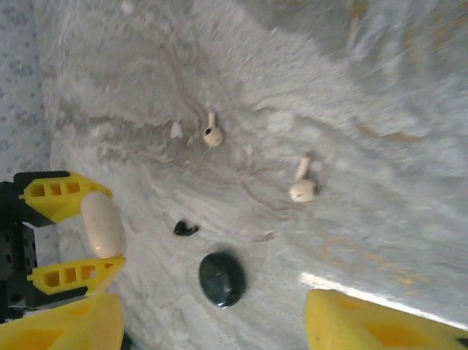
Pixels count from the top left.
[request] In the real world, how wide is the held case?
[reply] 0.026 m.
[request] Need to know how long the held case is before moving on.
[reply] 0.050 m.
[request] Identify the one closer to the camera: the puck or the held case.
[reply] The held case.
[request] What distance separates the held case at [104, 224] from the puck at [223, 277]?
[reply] 0.110 m.
